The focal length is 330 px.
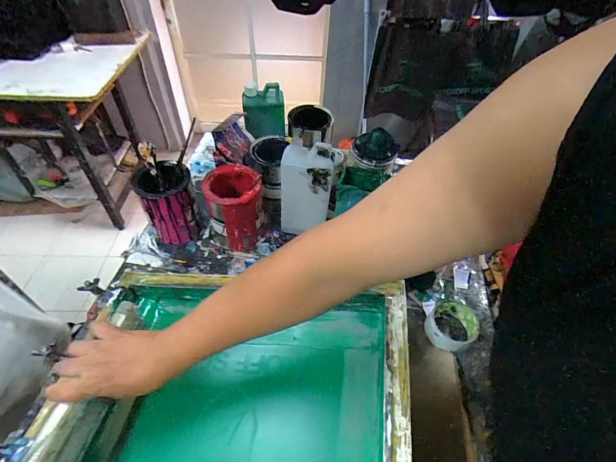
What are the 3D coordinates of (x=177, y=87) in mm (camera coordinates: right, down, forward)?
(-802, -884, 2059)

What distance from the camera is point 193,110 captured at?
2.215 m

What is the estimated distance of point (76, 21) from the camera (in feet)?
5.045

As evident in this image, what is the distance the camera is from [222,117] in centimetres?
230.7

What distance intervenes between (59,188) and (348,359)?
1.748m

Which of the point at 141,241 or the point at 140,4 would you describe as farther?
the point at 140,4

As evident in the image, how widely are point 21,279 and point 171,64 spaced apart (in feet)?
4.442

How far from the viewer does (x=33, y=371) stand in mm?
615

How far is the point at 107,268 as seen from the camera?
1601mm

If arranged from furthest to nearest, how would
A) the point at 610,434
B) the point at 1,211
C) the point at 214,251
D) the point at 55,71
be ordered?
1. the point at 1,211
2. the point at 55,71
3. the point at 214,251
4. the point at 610,434

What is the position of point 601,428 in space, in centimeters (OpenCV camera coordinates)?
(34.4, 23.2, 39.1)

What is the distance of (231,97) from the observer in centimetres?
217.4

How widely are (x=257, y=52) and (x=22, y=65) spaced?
4.119 ft

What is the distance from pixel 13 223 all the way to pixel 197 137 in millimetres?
1180

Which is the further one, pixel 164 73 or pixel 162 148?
pixel 162 148

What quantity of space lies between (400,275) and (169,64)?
211.0 cm

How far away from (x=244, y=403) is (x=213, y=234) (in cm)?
36.2

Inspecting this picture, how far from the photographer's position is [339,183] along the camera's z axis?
614 millimetres

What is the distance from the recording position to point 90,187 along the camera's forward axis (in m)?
1.571

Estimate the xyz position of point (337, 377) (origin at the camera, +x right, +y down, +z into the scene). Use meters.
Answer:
(0.041, 0.207, 0.471)

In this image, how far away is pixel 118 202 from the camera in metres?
1.750

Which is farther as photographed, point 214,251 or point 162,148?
point 162,148

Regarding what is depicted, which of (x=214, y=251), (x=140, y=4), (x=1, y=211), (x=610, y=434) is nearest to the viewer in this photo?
(x=610, y=434)
